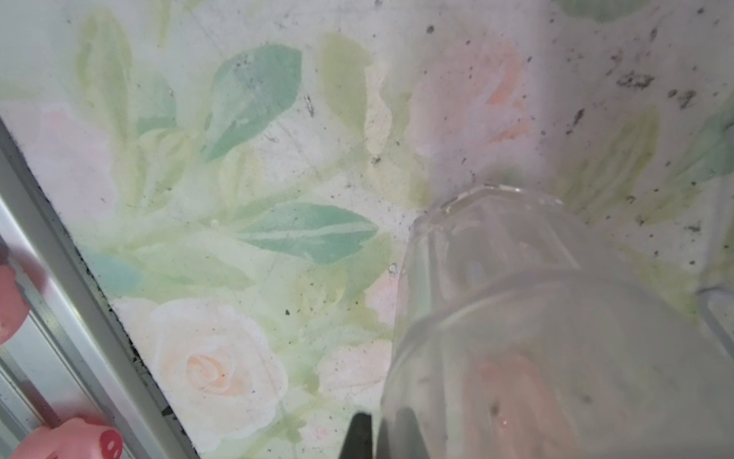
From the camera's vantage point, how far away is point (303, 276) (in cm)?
16.7

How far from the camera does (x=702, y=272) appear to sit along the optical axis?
169 mm

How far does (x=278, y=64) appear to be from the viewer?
128 mm

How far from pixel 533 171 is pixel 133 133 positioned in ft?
0.48

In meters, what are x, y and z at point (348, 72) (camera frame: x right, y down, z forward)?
(-0.006, -0.049, 0.129)

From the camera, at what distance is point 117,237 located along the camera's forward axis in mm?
157

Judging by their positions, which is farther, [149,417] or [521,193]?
[149,417]

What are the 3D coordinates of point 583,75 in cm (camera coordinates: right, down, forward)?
(7.5, -5.0, 13.0)

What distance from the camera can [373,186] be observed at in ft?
0.49

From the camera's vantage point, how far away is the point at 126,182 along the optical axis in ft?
0.48

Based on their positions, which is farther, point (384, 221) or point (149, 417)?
point (149, 417)

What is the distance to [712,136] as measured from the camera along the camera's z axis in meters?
0.14

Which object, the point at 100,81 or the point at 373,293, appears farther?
the point at 373,293

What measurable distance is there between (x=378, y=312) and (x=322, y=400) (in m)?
0.06

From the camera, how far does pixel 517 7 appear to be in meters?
0.12

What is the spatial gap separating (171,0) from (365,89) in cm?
6.4

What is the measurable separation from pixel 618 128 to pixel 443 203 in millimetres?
69

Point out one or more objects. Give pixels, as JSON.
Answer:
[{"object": "clear glass", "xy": [531, 325]}]
